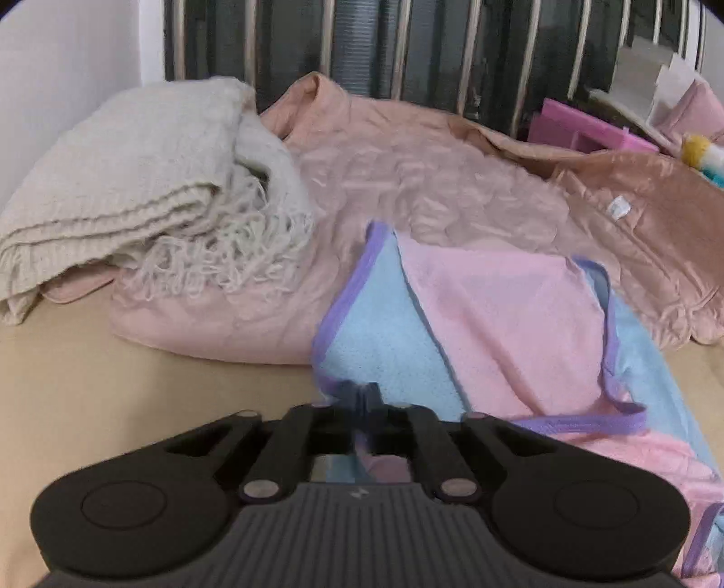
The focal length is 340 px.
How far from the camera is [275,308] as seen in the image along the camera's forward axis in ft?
0.667

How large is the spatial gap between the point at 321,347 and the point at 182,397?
8.3 cm

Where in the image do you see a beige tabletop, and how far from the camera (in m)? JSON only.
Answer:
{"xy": [113, 376], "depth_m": 0.166}

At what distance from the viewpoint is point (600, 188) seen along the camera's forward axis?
0.417 meters

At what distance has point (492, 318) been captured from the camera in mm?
192

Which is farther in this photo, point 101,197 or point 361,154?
point 361,154

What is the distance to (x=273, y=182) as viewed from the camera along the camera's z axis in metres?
0.236

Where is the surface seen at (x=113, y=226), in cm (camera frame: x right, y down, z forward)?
(-17.6, -5.7, 18.8)

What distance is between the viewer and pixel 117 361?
0.174 m

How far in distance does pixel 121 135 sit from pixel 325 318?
0.255m

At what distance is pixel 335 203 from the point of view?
31.4 cm

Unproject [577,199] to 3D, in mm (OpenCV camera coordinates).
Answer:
(294, -147, 376)

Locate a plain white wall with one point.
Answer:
[68,50]

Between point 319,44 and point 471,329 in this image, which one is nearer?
point 471,329

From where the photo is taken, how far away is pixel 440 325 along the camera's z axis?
18.6 centimetres

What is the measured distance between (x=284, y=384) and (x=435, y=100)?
2.181ft

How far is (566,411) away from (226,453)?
0.166 meters

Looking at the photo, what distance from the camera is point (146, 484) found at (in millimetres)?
52

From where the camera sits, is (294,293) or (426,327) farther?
(294,293)
